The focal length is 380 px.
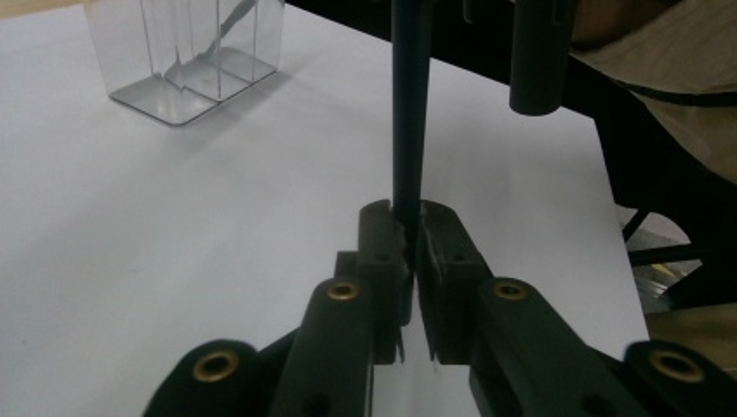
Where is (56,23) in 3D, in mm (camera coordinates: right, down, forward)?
(-248, -147, 298)

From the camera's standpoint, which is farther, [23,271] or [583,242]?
[583,242]

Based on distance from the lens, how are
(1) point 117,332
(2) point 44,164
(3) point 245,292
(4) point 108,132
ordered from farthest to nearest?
(4) point 108,132
(2) point 44,164
(3) point 245,292
(1) point 117,332

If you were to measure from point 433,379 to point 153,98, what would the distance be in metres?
0.23

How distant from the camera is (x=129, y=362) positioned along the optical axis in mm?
142

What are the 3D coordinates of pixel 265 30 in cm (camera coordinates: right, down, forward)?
(-7.8, -13.5, 28.4)

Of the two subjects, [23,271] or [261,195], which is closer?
[23,271]

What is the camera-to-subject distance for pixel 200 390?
0.05 metres

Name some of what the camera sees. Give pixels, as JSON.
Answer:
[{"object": "clear plastic divided box", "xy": [186, 52]}]

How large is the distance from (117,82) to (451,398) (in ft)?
0.87

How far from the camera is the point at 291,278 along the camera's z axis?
0.19m

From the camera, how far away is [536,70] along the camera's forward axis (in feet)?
0.53

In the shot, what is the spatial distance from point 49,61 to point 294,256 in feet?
0.76

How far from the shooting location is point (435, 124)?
0.34 meters

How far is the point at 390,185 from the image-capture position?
0.26 metres

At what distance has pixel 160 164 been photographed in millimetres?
219

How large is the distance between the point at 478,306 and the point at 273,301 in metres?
0.13

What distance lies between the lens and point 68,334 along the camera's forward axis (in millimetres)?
144
